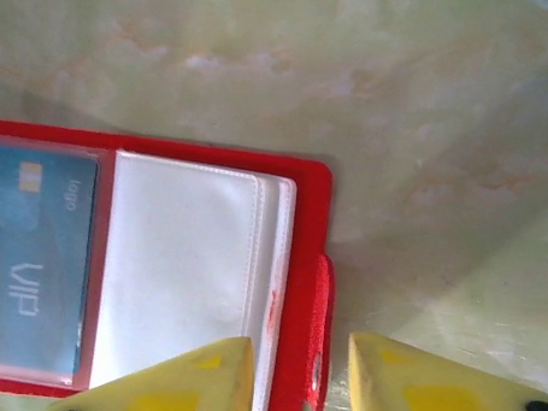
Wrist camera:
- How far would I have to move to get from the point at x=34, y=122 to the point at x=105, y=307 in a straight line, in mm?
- approximately 86 mm
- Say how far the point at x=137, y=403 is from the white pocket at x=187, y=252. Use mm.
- approximately 99 mm
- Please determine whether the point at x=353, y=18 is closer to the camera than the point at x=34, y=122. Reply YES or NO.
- YES
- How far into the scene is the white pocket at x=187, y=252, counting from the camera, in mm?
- approximately 171 mm
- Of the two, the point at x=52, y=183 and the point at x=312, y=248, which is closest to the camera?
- the point at x=312, y=248
